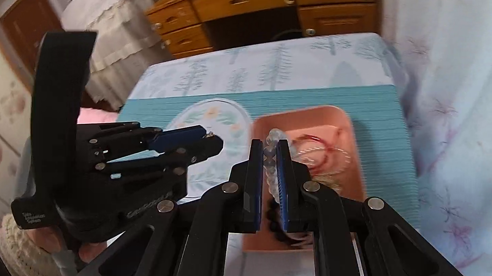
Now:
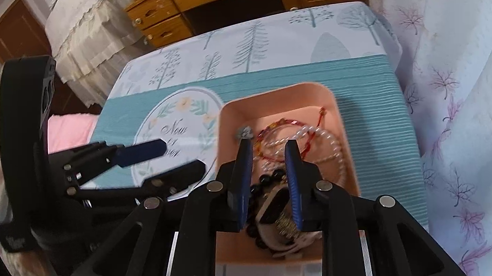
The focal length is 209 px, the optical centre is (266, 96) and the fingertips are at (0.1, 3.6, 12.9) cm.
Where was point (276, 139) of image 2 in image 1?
[298, 151]
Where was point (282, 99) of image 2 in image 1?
[305, 118]
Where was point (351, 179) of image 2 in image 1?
[360, 188]
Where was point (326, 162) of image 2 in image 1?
[341, 173]
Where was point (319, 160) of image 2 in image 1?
[335, 171]
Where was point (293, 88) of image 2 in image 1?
[315, 109]
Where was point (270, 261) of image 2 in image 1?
[290, 249]
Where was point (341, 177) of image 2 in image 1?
[353, 186]
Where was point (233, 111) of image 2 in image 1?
[262, 124]
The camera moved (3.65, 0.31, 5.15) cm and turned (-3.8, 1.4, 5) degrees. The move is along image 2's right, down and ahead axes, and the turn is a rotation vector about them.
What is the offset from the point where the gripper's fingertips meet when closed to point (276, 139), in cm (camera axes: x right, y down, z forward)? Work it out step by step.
Match in image 1: (298, 151)
Lens distortion: too large to triangulate
Depth ≈ 27.7 cm
Right of the camera = (x − centre x) × depth / focal length = (276 − 266) × 27.7 / 209 = 1.3 cm
Down from the camera = (y − centre y) × depth / focal length = (139 − 96) × 27.7 / 209 = 5.7 cm
Offset = (right, down, depth) − fingertips = (1.3, 5.7, 27.7) − (0.1, 3.6, 12.9) = (1.2, 2.1, 14.8) cm
Between the fingers? no
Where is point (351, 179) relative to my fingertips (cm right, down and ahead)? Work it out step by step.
Match in image 1: (360, 188)
Lens distortion: too large to triangulate
Depth ≈ 20.2 cm
Right of the camera ≈ 9.2 cm
Down from the camera ≈ 9.0 cm
Offset = (right, down, depth) − fingertips = (9.2, 9.0, 20.2) − (0.1, 3.6, 12.9) = (9.1, 5.4, 7.3) cm
Between the fingers? no
